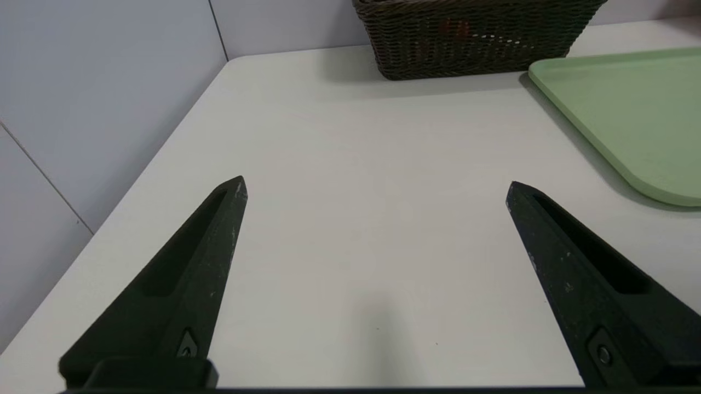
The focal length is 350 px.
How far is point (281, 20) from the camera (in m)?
0.56
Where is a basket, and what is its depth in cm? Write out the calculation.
Pixel: (436, 37)
Endpoints: (370, 39), (574, 39)
Size in pixels = 574 - 370 = 204 px
True size ≈ 24.2 cm
Distance from the camera = focal length × true size / size in pixels = 350 × 24.2 / 204 = 41.5 cm
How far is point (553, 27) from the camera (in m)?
0.40
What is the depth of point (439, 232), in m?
0.25
